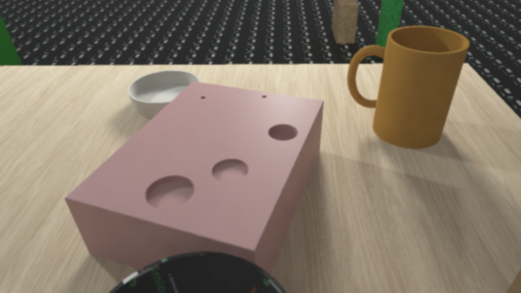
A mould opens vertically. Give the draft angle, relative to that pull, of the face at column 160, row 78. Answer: 7 degrees
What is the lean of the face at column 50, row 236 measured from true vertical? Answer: 90 degrees
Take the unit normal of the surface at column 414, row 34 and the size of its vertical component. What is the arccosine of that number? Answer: 90 degrees
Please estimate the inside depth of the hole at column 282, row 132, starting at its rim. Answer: 0.4 inches
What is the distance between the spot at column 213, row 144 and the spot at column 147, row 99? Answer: 8.6 inches
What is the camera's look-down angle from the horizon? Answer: 36 degrees
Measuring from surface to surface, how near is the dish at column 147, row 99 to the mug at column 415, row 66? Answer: 7.3 inches
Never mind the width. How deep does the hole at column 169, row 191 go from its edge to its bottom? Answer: 0.2 inches
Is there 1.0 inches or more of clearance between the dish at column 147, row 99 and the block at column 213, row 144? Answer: yes
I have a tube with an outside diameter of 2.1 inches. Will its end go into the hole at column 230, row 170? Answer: no
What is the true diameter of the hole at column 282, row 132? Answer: 1.0 inches
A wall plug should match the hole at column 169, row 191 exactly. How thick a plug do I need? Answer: 1.4 inches
